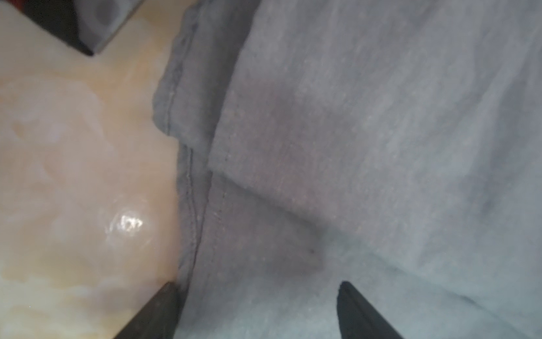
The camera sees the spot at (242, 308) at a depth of 9.5 cm.
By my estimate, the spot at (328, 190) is 9.3 cm from the camera.
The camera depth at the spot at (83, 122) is 7.2 cm.
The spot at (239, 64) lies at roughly 7.7 cm from the camera.
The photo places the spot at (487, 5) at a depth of 9.0 cm.
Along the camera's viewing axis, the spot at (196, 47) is 7.6 cm out.
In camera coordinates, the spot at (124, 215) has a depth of 8.1 cm.
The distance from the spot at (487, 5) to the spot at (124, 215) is 15.8 cm.
